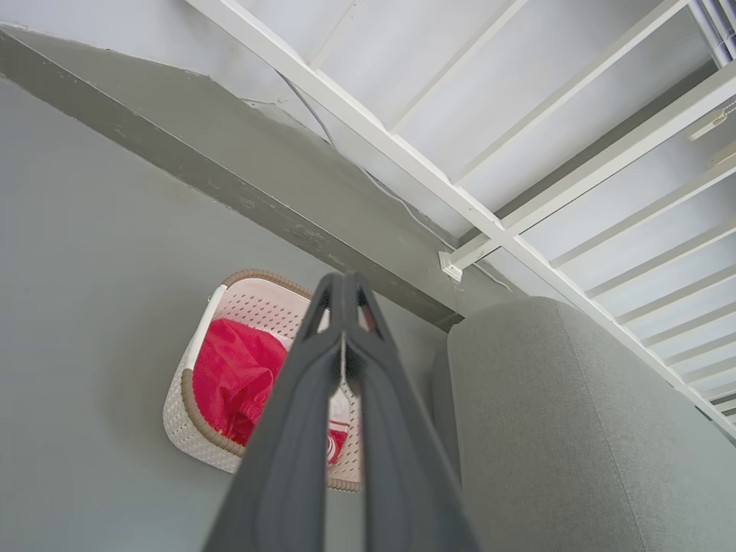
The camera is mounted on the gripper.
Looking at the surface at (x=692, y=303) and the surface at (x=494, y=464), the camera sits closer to the surface at (x=494, y=464).
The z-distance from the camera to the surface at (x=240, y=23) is 58.5 cm.
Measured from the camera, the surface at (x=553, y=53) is 87.4 cm away.
